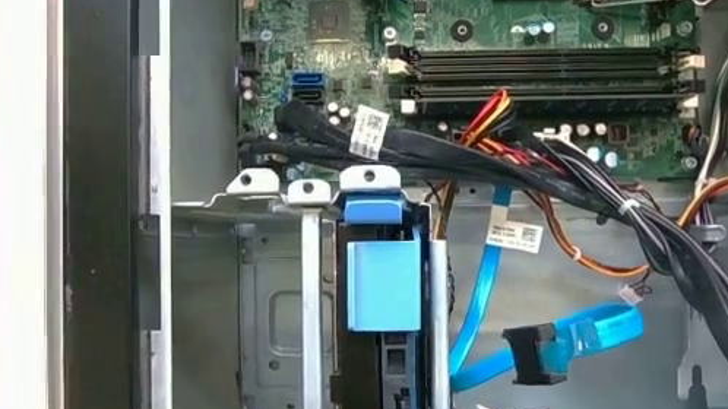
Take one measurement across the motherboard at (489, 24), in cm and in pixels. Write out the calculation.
Actual size ≈ 24.3 cm
Edges: (241, 24), (696, 24)
Apparent size = 696 - 241 = 455 px
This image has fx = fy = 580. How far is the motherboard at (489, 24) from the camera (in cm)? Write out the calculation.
Depth = focal length * actual size / apparent size = 580 * 24.3 / 455 = 31.0 cm
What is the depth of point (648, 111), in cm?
30.7
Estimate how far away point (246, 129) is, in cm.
30.5
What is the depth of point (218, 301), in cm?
28.3
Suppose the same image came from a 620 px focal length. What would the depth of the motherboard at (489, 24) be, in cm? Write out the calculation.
Depth = focal length * actual size / apparent size = 620 * 24.3 / 455 = 33.1 cm
